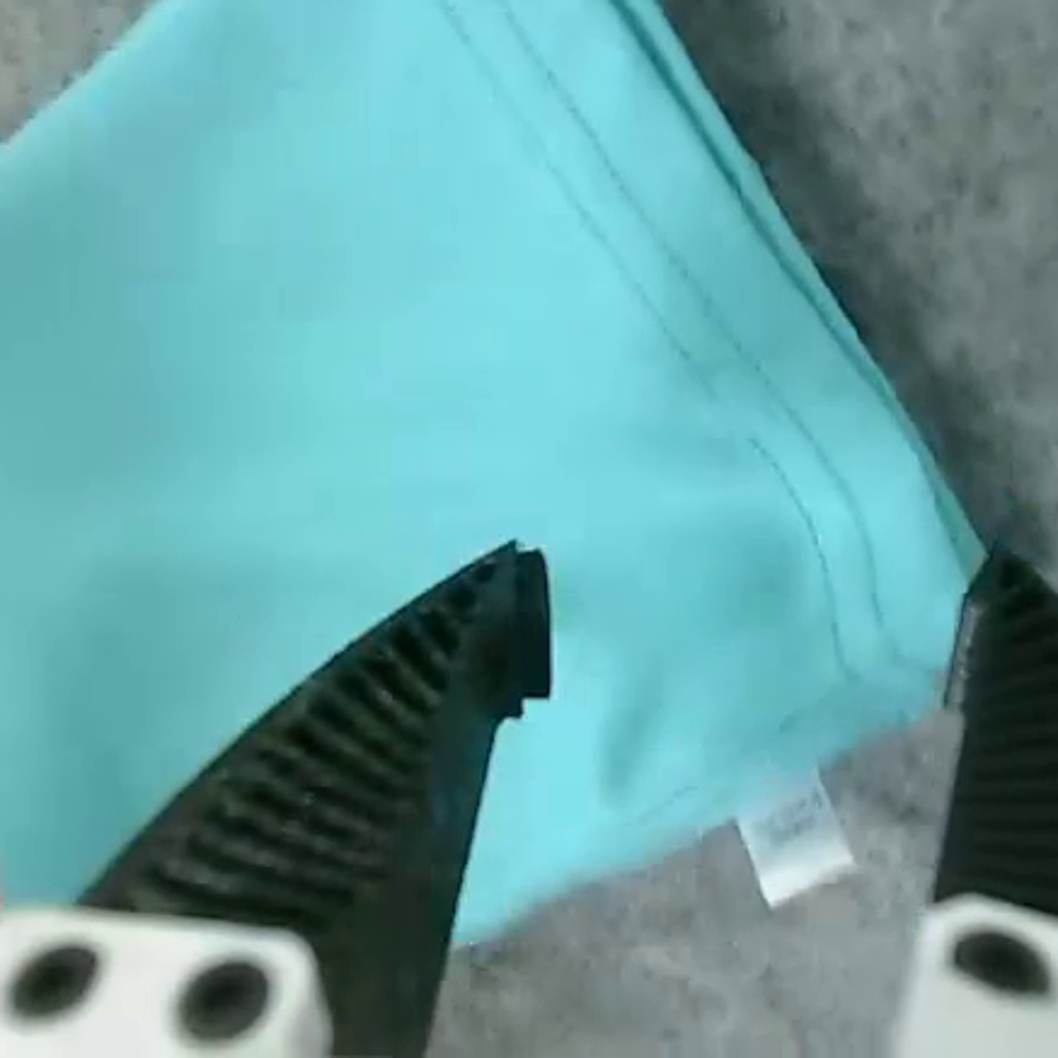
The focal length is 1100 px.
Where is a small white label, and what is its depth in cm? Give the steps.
Location: (792, 836)
Edge pixels: (771, 789), (813, 887)
Apparent size = √((813 - 771)² + (887 - 789)²) = 107 px
Physical size ≈ 1.8 cm
Depth = focal length · physical size / apparent size = 1100 · 1.8 / 107 = 18.5 cm
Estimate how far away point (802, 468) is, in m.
0.163
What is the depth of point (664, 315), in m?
0.163
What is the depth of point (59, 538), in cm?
18.3
